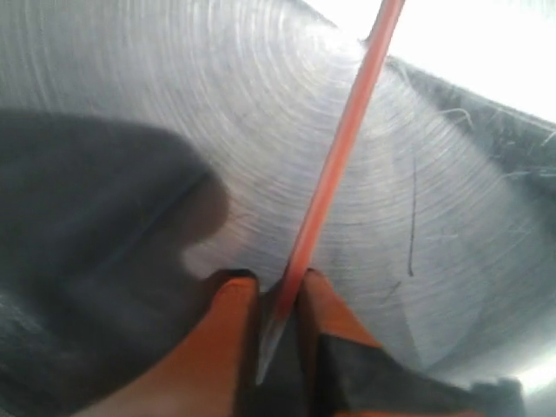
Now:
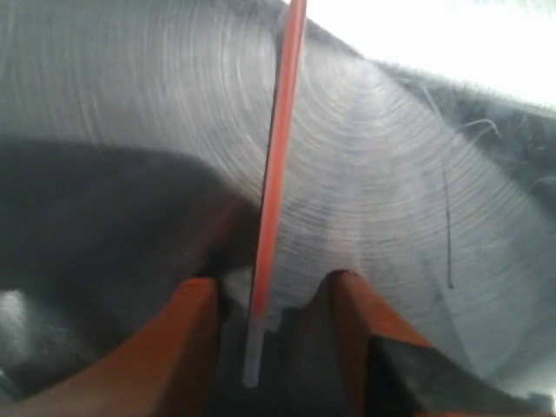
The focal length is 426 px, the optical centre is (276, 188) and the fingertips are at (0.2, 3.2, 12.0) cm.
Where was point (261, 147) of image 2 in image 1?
[230, 117]
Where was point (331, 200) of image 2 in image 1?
[299, 179]
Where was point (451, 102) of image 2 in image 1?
[428, 87]
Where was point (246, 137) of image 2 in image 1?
[214, 105]
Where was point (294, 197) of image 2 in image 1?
[262, 173]
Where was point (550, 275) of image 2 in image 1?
[506, 269]
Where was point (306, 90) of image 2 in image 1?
[280, 59]
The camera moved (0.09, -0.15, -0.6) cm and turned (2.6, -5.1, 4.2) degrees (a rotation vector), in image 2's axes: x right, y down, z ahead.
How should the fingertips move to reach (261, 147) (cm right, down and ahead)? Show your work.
In image 1: (230, 117)
Lens distortion: small
Corrected for the turn = (230, 117) rotated by (-2.6, 5.1, -4.2) degrees = (264, 139)
Disparity in y = 139 − 147 = -8 px, too small to triangulate
Depth ≈ 11.6 cm
Right of the camera = (x − centre x) × depth / focal length = (261 − 276) × 11.6 / 426 = -0.4 cm
Down from the camera = (y − centre y) × depth / focal length = (147 − 188) × 11.6 / 426 = -1.1 cm
Offset = (right, down, depth) − fingertips = (-0.4, -1.1, 11.6) − (0.2, 3.2, 12.0) = (-0.6, -4.3, -0.4) cm
Would closing now pinch that exact spot? no
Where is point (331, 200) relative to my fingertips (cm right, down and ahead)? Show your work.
In image 1: (299, 179)
Lens distortion: small
Corrected for the turn = (299, 179) rotated by (-2.6, 5.1, -4.2) degrees = (337, 195)
Disparity in x = 337 − 331 = 6 px, too small to triangulate
Depth ≈ 11.9 cm
Right of the camera = (x − centre x) × depth / focal length = (331 − 276) × 11.9 / 426 = 1.5 cm
Down from the camera = (y − centre y) × depth / focal length = (200 − 188) × 11.9 / 426 = 0.3 cm
Offset = (right, down, depth) − fingertips = (1.5, 0.3, 11.9) − (0.2, 3.2, 12.0) = (1.3, -2.9, -0.1) cm
Would closing now pinch that exact spot? no
